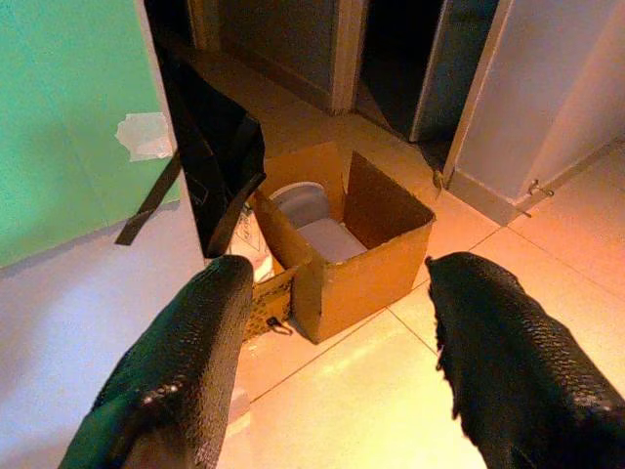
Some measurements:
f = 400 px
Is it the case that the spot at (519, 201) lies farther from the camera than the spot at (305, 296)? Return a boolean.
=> True
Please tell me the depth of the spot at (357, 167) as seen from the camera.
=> 1006 mm
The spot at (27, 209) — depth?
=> 314 mm
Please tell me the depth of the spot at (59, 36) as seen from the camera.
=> 259 mm
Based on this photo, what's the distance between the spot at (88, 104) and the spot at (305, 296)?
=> 631 mm
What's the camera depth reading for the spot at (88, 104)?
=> 295 mm
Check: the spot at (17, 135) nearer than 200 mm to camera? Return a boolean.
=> False
